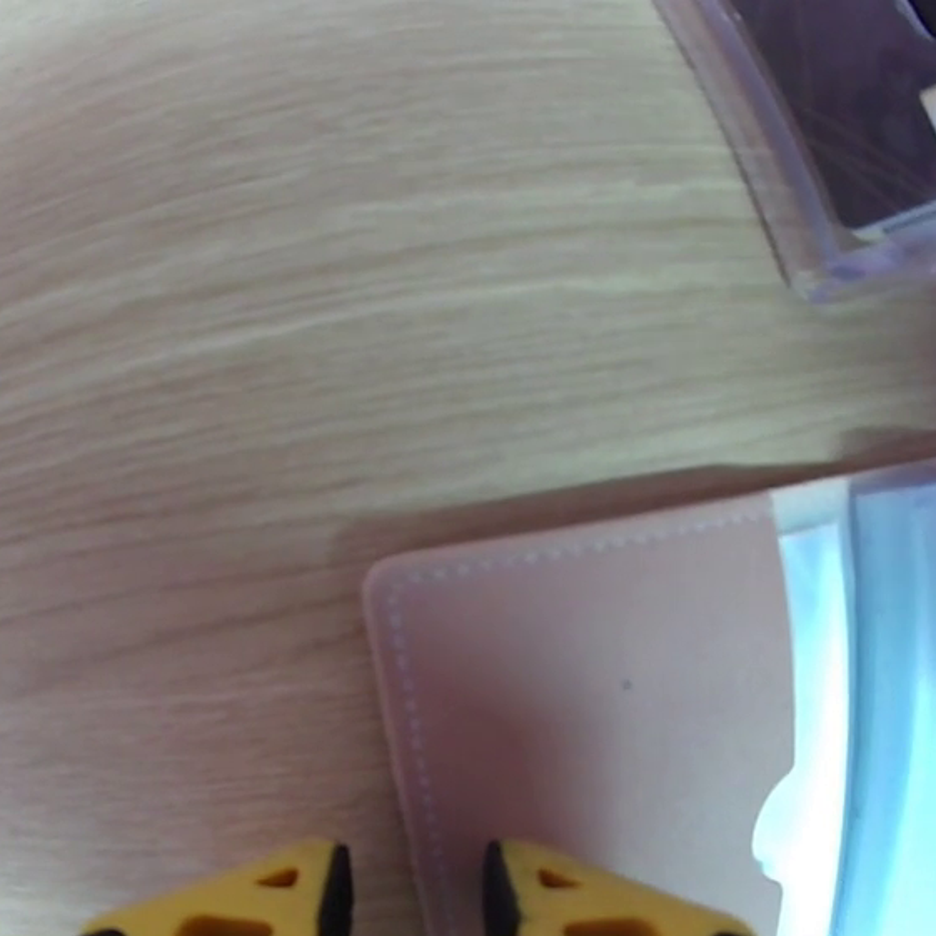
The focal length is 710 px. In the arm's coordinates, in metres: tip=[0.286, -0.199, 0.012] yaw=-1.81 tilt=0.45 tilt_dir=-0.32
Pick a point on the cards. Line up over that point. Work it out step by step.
Cards: pixel (905, 117)
Spot straight below the gripper: (421, 847)
Gap right in the picture: about 0.070 m
Gap up in the picture: about 0.109 m
Picture right, in the arm's axes = (cos(yaw), sin(yaw)) = (cos(-1.81), sin(-1.81)) = (-0.237, -0.972)
Picture up, in the arm's axes = (-sin(yaw), cos(yaw)) = (0.972, -0.237)
Move = gap right * picture right + gap up * picture up = 0.070 * (-0.237, -0.972) + 0.109 * (0.972, -0.237) = (0.089, -0.094) m
Target = tip + move = (0.286, -0.199) + (0.089, -0.094) = (0.375, -0.293) m
Length of the move = sqrt(0.089^2 + (-0.094)^2) = 0.129 m
Lined up before the move (within 0.02 m)? 0.129 >= 0.02, so no
